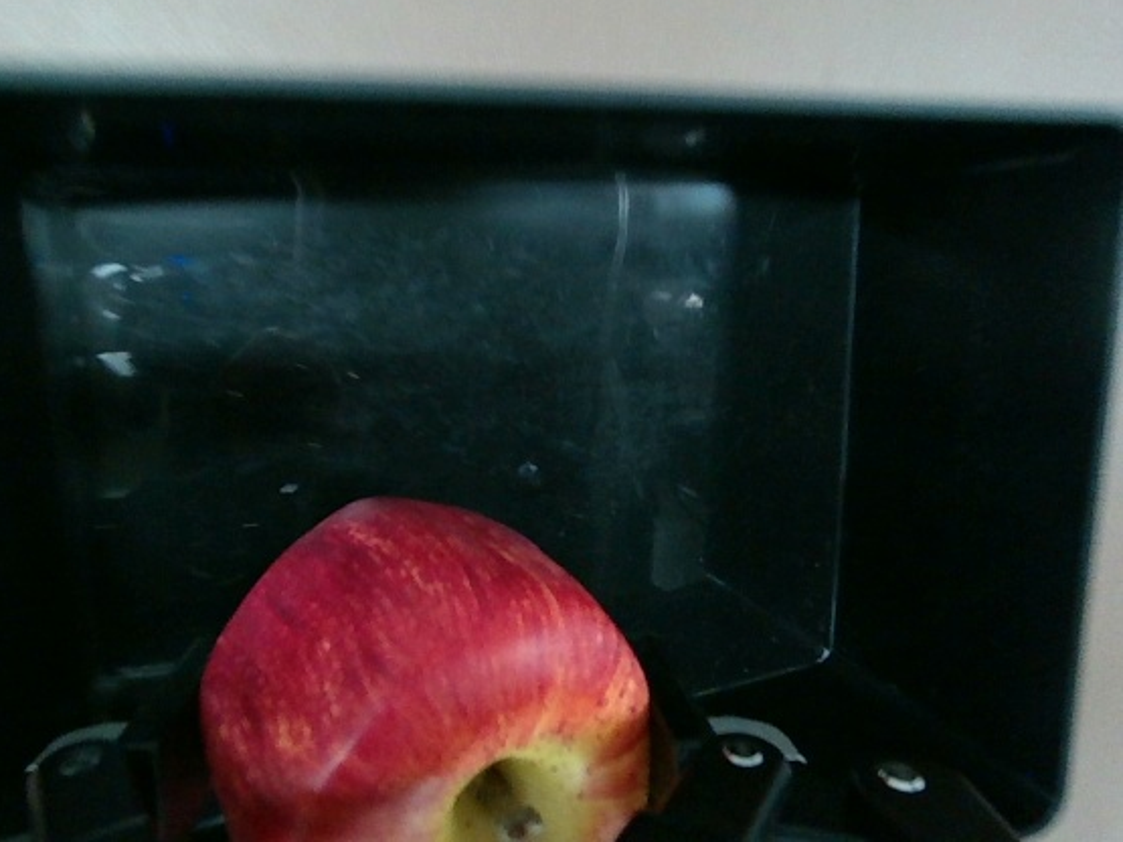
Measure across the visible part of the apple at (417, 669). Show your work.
True size ~ 7.4 cm
Opposite edges: (205, 669), (642, 669)
Size in the image = 642 - 205 = 437 px
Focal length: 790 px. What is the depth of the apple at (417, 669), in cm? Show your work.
Depth = focal length * true size / size in the image = 790 * 7.4 / 437 = 13.4 cm
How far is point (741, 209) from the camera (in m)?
0.306
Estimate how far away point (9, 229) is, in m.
0.209
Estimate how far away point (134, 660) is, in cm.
25.4
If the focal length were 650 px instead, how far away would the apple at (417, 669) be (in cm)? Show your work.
Depth = focal length * true size / size in the image = 650 * 7.4 / 437 = 11.0 cm
